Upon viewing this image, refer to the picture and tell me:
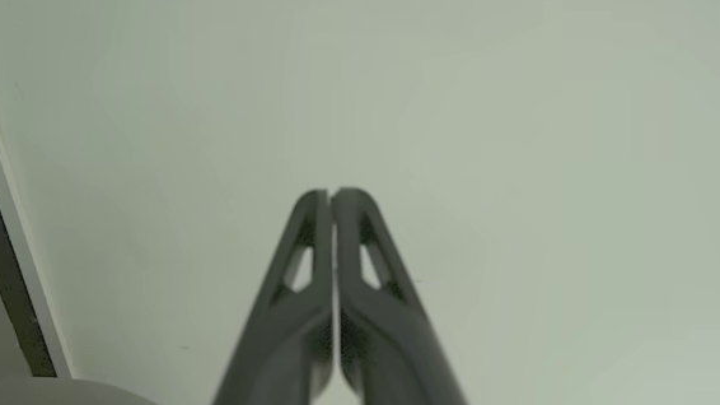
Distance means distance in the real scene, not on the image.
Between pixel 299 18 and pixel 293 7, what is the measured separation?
0.55 inches

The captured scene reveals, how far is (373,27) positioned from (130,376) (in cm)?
68.4

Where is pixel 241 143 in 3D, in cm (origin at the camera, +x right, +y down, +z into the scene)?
(-14.5, -7.3, 74.3)

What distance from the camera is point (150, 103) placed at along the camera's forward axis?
2.331ft

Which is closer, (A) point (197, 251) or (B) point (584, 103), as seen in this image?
(B) point (584, 103)

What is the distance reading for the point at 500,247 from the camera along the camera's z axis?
83.7 cm

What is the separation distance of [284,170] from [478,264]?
0.29m

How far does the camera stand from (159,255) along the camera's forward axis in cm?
84.2

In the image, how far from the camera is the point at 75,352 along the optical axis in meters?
0.96

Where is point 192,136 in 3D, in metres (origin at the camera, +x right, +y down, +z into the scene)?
(-0.203, -0.080, 0.736)

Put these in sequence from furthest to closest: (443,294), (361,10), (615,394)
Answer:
(615,394)
(443,294)
(361,10)

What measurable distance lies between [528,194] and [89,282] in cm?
61.6

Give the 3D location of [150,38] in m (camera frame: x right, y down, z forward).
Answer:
(-0.233, -0.182, 0.664)

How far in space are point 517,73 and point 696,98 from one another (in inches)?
8.13

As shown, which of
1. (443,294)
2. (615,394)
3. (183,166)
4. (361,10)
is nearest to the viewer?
(361,10)

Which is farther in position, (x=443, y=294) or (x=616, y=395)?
(x=616, y=395)

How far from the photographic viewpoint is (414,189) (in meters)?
0.78

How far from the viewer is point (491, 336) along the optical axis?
36.64 inches

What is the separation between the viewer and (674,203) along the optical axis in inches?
31.17

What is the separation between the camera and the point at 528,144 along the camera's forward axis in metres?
0.75

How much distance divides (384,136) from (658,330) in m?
0.50

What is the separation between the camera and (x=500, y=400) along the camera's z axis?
100.9 centimetres

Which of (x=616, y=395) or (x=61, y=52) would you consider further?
(x=616, y=395)
